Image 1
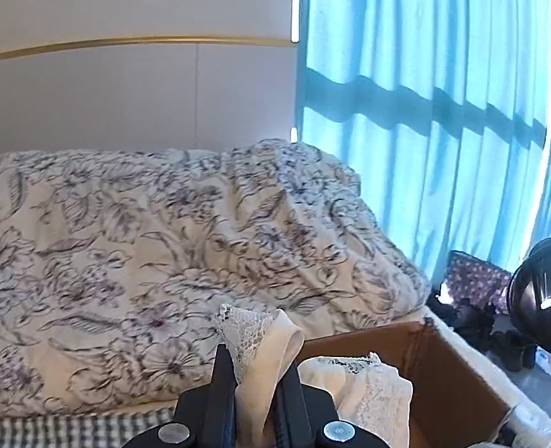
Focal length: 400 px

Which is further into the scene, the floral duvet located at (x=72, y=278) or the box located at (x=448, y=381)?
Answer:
The floral duvet.
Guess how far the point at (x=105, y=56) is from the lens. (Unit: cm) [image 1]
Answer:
108.3cm.
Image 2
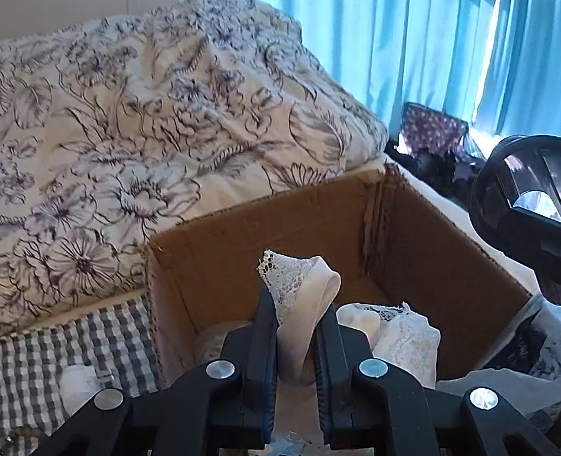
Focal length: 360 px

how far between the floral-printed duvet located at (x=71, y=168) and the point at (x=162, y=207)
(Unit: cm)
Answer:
16.7cm.
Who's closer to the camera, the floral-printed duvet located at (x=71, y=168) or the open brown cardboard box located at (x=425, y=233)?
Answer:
The open brown cardboard box.
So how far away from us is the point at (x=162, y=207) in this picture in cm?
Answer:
41.6cm.
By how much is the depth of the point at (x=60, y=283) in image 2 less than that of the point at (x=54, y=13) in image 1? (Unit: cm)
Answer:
62.1cm.
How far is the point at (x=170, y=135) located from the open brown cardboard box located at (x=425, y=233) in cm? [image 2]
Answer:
35.3cm.
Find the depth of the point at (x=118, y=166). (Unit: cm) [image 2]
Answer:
44.7cm.
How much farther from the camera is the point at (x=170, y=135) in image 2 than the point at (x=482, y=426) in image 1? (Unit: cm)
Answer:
12.6cm.
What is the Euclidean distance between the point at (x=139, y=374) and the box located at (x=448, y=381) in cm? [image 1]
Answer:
40.5cm.
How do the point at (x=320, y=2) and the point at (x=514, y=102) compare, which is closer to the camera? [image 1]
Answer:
The point at (x=320, y=2).
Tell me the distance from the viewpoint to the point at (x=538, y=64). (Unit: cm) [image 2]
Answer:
148.5cm.
